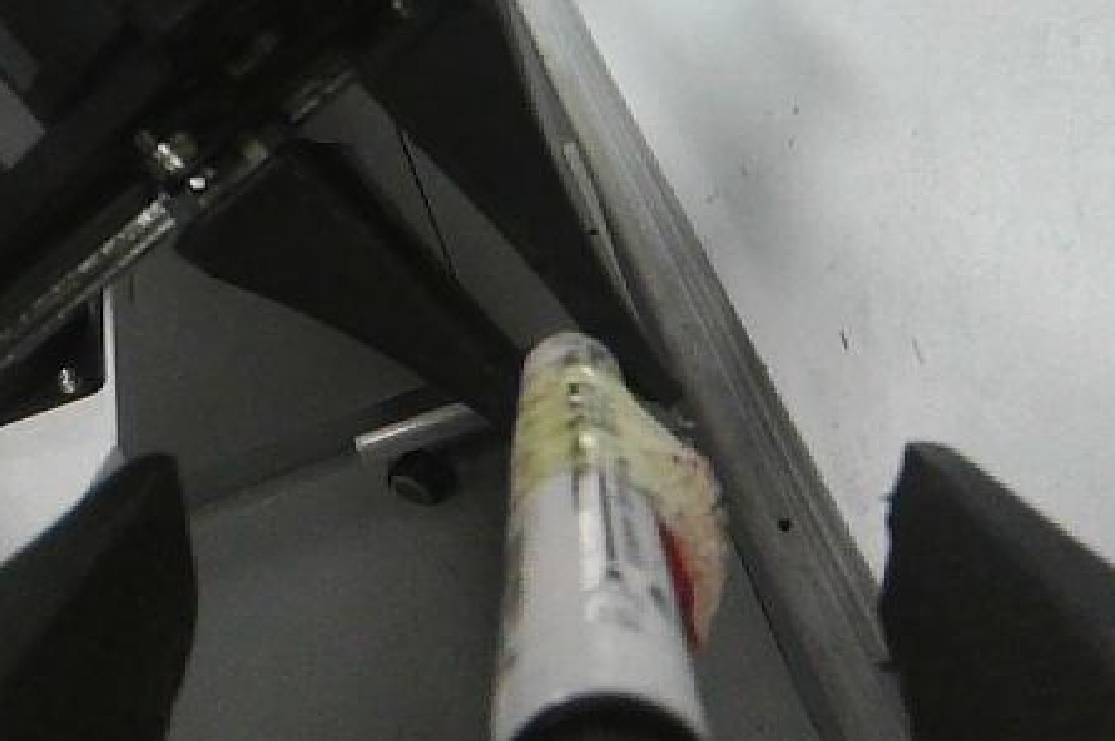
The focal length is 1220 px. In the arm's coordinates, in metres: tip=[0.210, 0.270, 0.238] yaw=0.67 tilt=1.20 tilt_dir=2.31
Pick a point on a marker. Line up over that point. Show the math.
Marker: at (602, 612)
Going straight down, the gripper lands at: (555, 542)
Gap right in the image: about 0.007 m
Gap up in the image: about -0.022 m
Image right, in the arm's axes = (cos(yaw), sin(yaw)) = (cos(0.67), sin(0.67)) = (0.784, 0.621)
Image up, in the arm's axes = (-sin(yaw), cos(yaw)) = (-0.621, 0.784)
Move = gap right * image right + gap up * image up = 0.007 * (0.784, 0.621) + (-0.022) * (-0.621, 0.784) = (0.019, -0.013) m
Target = tip + move = (0.210, 0.270) + (0.019, -0.013) = (0.229, 0.257) m
Distance to move = sqrt(0.019^2 + (-0.013)^2) = 0.023 m
Lined up already (within 0.02 m)? 0.023 >= 0.02, so no
